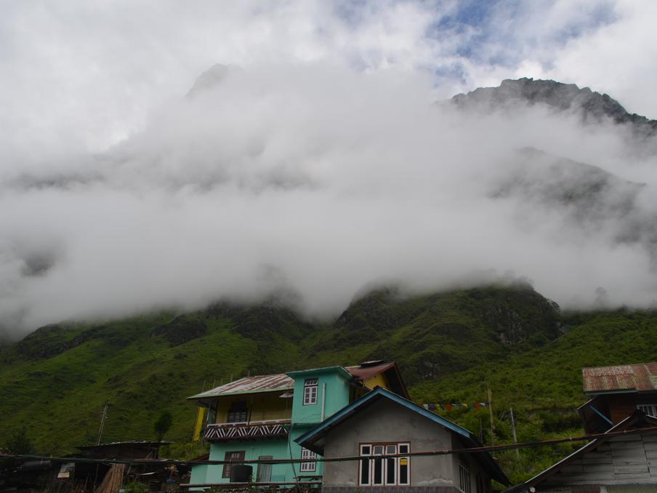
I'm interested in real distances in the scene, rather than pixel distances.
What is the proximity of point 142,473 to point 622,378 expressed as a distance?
37427mm

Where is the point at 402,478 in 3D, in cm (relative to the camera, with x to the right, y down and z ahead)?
(304, 948, 2200)

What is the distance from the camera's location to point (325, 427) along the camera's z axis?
23760 millimetres

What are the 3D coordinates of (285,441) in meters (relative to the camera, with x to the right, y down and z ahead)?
(-2.88, 13.03, 36.18)

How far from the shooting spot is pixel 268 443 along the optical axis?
120 ft

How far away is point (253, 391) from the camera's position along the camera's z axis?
127 feet

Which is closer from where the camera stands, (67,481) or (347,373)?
(347,373)

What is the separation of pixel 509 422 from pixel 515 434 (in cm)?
577

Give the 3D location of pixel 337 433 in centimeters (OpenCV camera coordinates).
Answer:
(41, 836, 2424)

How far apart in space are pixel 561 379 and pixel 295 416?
38.2m

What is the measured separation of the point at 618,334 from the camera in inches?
3005

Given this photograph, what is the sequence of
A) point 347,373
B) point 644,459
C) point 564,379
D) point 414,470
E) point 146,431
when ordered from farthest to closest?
point 146,431
point 564,379
point 347,373
point 414,470
point 644,459

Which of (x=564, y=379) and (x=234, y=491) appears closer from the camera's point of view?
(x=234, y=491)

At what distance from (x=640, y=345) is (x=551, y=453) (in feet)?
113

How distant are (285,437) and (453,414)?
21.6m

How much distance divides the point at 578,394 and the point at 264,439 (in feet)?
107

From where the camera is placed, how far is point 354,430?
24022 mm

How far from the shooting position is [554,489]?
19.1 meters

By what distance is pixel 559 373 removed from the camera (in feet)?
207

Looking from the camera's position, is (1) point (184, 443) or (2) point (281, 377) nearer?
(2) point (281, 377)

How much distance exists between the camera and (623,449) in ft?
61.9

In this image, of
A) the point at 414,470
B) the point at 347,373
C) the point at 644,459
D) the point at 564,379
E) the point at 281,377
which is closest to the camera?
the point at 644,459

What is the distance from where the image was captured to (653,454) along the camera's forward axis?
18.6 metres
